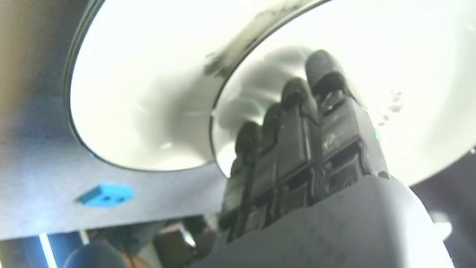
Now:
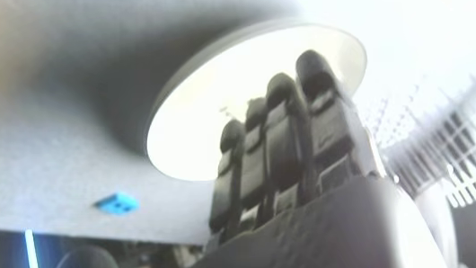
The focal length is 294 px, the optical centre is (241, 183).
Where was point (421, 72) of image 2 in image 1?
out of view
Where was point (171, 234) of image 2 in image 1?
[189, 209]
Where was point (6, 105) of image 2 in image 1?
out of view
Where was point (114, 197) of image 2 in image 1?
[98, 190]
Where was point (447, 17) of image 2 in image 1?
out of view
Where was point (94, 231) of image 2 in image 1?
[93, 223]
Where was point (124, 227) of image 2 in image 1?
[128, 214]
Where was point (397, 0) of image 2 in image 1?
out of view
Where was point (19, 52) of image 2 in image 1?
out of view
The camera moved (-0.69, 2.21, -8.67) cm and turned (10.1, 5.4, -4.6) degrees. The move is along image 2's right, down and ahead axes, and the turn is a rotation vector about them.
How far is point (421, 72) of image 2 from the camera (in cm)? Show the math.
In image 1: out of view, so can't triangulate
Depth ≈ 34.4 cm
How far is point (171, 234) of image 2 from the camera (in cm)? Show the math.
In image 1: (189, 209)
Lens distortion: small
Corrected for the turn = (189, 209) rotated by (-10.1, -5.4, 4.6) degrees = (154, 258)
Parallax in y = 258 − 234 = 24 px
Pixels from centre = 258 − 183 = 75 px
Depth = (focal length × move down − pixels from centre × move ahead) ÷ parallax = (294 × 2.21 − 75 × (-8.67)) ÷ 24 = (649.74 − (-650.25)) ÷ 24 = 1299.99 ÷ 24 = 54.2 cm
